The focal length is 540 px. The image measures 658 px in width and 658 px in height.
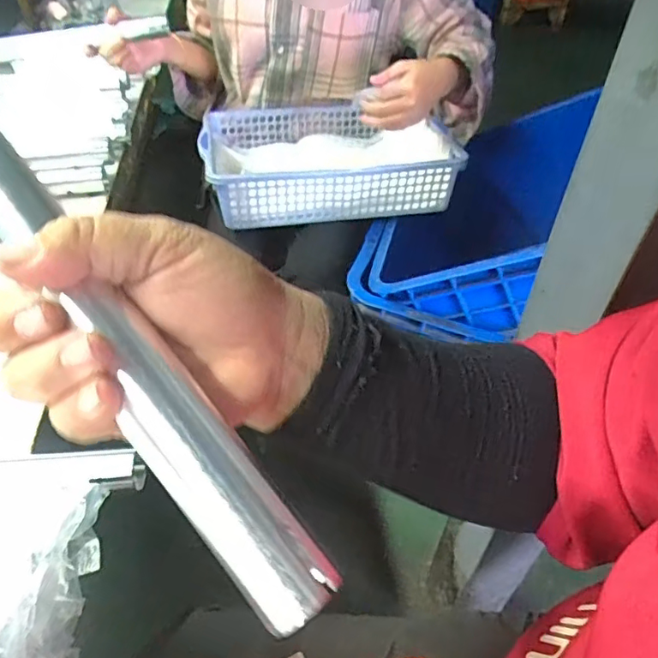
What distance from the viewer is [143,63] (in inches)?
34.01

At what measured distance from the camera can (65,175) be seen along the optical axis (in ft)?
2.030

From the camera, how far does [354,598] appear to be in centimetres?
80.1

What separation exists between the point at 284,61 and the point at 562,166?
468 millimetres

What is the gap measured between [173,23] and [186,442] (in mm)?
1501

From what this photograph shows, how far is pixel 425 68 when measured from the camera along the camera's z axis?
2.380 feet

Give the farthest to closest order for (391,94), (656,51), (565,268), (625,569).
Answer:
(391,94) → (565,268) → (656,51) → (625,569)

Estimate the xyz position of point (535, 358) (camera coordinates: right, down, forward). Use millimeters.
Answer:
(116, 17, 302)

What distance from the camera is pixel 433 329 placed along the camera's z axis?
674 millimetres

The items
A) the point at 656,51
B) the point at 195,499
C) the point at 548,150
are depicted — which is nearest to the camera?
the point at 195,499

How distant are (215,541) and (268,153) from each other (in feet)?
2.676

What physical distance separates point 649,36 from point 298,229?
0.557 m

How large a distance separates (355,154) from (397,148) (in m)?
0.074

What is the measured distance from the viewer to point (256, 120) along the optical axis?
0.889 meters

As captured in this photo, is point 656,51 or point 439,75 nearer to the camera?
point 656,51

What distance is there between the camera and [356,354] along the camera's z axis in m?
0.224

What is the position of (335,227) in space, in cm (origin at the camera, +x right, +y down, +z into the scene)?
(0.9, -15.0, 79.3)

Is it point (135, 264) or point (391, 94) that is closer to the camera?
point (135, 264)

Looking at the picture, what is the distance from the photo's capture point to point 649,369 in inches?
9.46

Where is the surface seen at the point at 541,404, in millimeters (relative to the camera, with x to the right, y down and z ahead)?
(109, 39, 277)

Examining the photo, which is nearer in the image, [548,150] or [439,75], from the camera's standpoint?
[439,75]

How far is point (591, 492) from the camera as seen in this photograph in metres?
0.259

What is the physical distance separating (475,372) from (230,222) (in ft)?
1.815
